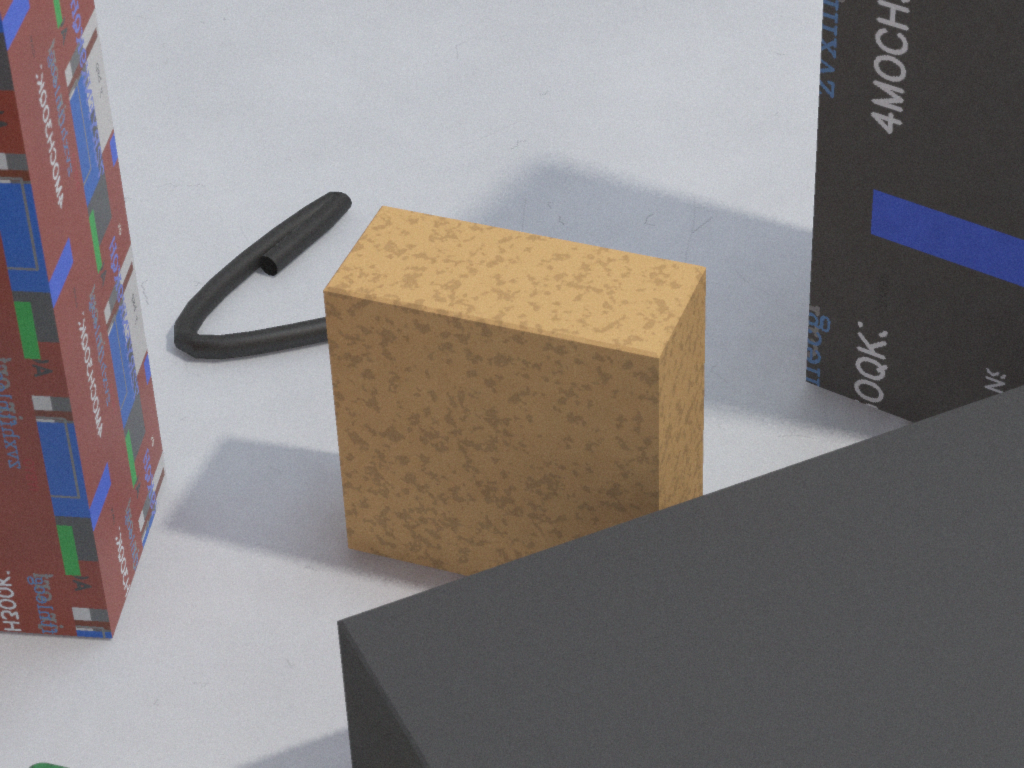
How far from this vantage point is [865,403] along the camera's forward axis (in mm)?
689

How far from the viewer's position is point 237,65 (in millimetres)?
828

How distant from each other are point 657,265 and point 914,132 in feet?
0.245

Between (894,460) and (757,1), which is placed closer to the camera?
(894,460)

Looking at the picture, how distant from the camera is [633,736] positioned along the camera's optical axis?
0.537m

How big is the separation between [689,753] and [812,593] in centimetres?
5.3

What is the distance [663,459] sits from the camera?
0.603m

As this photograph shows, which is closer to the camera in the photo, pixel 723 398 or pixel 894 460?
pixel 894 460

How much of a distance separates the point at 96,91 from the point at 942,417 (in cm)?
20.5

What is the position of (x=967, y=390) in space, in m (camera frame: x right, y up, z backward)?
(0.114, -0.002, -0.666)

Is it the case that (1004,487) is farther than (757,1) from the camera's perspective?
No

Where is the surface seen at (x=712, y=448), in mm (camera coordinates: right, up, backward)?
(51, -16, -679)

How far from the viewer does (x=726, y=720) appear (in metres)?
0.540

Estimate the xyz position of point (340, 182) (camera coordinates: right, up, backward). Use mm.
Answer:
(-50, 59, -777)

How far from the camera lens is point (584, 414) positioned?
1.963 ft

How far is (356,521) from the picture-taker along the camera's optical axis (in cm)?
64.6

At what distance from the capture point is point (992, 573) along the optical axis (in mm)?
570

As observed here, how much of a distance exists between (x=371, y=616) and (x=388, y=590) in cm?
7.6

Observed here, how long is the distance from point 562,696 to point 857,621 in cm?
6.5

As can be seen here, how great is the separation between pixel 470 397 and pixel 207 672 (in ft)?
0.296

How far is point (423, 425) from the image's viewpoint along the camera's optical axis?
61.8 cm

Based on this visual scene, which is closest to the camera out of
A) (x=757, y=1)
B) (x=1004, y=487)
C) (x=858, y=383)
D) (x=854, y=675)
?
(x=854, y=675)

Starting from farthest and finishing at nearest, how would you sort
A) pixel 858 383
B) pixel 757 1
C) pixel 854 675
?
pixel 757 1, pixel 858 383, pixel 854 675
